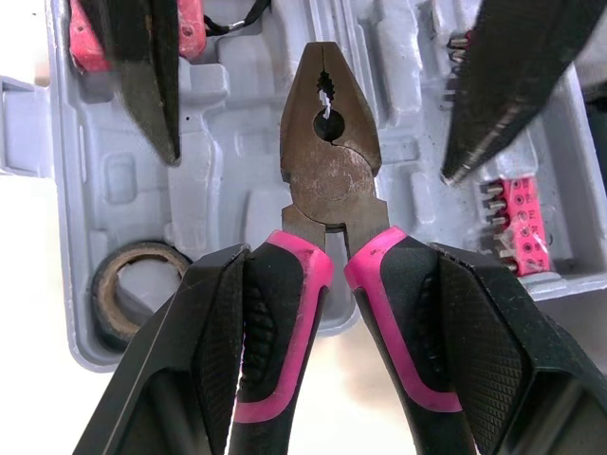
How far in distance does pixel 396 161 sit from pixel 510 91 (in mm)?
109

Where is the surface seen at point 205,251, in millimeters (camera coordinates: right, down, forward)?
(-44, 12, 164)

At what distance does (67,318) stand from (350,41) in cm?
17.4

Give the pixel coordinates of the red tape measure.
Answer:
(83,38)

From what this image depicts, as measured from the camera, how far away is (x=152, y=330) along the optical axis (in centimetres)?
6.5

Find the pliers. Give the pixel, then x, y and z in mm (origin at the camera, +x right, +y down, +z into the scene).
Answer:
(330,171), at (7, -14, 103)

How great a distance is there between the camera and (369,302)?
88mm

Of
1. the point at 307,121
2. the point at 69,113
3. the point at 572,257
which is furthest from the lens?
the point at 572,257

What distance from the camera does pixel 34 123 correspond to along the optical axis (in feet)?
0.49

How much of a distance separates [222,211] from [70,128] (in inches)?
2.89

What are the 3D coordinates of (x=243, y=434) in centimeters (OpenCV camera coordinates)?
(-1.3, 4.3, 7.5)

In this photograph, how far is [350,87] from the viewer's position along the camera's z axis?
0.358 ft

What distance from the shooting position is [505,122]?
0.08 meters

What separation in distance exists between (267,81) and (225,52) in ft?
0.08

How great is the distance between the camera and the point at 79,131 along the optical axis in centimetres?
16.2

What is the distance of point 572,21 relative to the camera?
0.07m

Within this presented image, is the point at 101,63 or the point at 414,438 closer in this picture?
the point at 414,438

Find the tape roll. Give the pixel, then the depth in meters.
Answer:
(133, 284), 0.158 meters

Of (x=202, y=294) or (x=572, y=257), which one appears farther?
(x=572, y=257)

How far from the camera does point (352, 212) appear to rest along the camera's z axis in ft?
0.33
